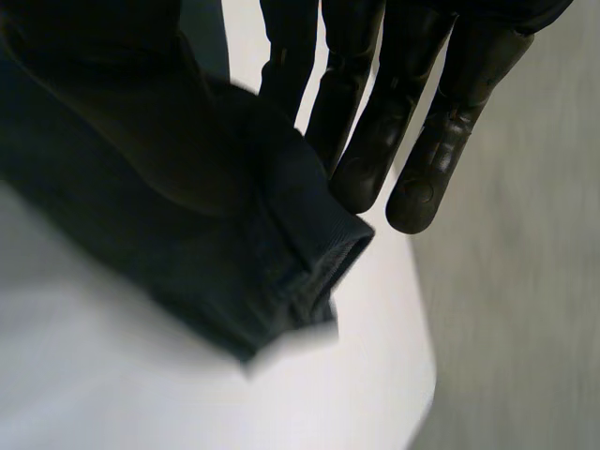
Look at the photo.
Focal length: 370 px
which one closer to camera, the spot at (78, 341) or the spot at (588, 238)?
the spot at (78, 341)
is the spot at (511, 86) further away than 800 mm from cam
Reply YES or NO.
NO
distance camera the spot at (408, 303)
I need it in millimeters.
627 mm
